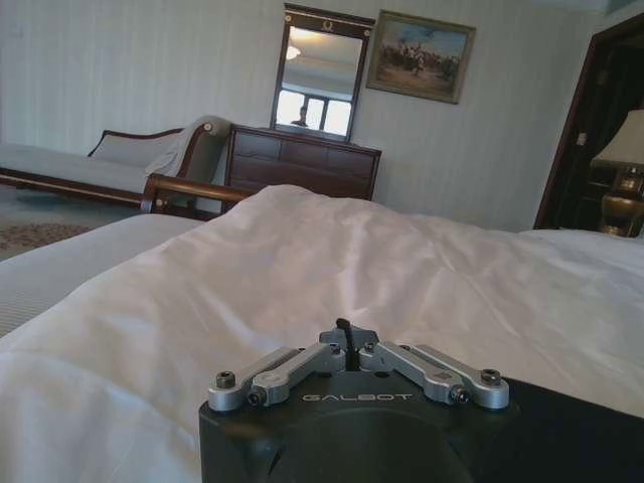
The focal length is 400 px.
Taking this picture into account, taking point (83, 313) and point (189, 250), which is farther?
point (189, 250)

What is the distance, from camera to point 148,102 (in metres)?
3.369

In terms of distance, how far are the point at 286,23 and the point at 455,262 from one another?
3.050 m

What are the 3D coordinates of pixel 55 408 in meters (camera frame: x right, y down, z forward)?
(-0.137, 0.082, 0.200)

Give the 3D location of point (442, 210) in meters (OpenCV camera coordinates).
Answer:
(1.063, -0.329, 3.585)

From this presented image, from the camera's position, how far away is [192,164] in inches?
111.73

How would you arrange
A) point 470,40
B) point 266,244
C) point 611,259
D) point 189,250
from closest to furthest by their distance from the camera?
1. point 189,250
2. point 266,244
3. point 611,259
4. point 470,40

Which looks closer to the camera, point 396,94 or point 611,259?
point 611,259

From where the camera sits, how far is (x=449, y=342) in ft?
1.327

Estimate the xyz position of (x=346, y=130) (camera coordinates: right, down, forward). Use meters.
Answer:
(0.191, -1.000, 3.396)

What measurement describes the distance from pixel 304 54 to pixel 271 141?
86.6cm

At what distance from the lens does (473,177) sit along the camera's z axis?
3.515 meters

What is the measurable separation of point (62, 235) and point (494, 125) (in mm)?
3376

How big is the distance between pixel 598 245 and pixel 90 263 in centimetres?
148.6

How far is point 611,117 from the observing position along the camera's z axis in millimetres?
3140

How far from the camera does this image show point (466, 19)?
10.557 ft

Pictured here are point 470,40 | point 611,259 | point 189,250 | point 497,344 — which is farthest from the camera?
point 470,40

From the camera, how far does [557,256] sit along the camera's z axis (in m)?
1.103

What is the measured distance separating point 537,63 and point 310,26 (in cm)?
191.4

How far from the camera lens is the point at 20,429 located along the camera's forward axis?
18.5 cm

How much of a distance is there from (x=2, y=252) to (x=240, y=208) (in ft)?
6.145

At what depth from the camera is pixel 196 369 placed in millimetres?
277

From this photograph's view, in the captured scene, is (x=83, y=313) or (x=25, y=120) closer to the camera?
(x=83, y=313)
